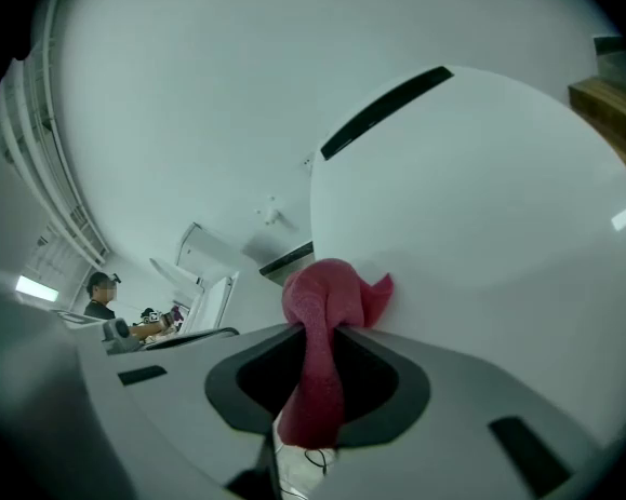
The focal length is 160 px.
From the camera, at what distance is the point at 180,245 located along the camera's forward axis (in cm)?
67.4

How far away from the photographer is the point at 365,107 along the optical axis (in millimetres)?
238

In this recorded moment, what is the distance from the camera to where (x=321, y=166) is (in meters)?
0.31

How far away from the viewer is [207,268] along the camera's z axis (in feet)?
2.62

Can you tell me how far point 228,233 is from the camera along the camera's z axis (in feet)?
3.57

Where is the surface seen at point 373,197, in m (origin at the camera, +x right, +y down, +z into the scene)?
(0.074, -0.065, 0.188)

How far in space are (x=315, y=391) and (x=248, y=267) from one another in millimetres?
850

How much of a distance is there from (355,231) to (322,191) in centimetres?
12.0

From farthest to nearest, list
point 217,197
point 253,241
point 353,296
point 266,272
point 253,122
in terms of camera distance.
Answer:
point 266,272
point 253,241
point 217,197
point 253,122
point 353,296

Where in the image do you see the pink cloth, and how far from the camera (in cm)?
(323, 318), 10.3 cm

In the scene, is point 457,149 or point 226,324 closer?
point 457,149

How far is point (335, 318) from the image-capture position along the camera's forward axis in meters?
0.10

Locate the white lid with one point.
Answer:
(489, 210)

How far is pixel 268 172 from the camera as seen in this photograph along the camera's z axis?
0.69 meters

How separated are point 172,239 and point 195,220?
55.3 cm

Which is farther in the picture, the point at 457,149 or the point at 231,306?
the point at 231,306

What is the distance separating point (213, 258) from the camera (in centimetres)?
73.3

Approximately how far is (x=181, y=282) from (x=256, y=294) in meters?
0.90

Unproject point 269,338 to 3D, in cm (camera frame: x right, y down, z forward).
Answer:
(-2.3, 4.8, 8.1)
